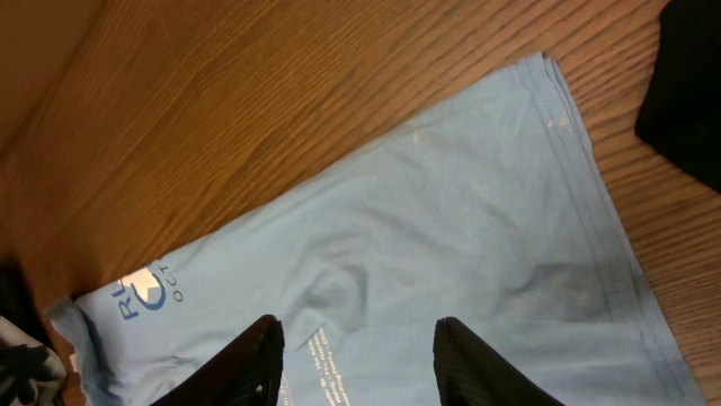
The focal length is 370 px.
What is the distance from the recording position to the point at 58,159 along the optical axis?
1.664 ft

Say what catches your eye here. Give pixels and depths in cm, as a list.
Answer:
- blue shirt [428,259]: 28.2 cm

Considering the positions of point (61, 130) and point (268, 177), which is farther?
point (61, 130)

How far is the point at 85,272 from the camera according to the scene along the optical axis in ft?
1.67

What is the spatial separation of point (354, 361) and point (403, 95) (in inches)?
9.04

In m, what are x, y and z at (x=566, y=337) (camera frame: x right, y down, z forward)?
(0.141, 0.092, 0.244)

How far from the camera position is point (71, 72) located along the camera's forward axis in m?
0.47

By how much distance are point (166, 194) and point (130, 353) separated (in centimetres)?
23.4

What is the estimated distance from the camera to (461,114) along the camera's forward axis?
0.26m

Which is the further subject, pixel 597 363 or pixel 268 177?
pixel 268 177

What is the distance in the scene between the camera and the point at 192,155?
386mm

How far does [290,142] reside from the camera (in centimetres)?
32.8

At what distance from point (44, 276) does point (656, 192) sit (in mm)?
757

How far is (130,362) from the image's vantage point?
47.9 cm

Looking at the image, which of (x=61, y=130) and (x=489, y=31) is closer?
(x=489, y=31)

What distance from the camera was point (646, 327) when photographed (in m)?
0.22

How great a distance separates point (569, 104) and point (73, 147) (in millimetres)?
574

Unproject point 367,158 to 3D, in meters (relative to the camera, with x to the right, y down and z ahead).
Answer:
(0.009, -0.035, 0.295)
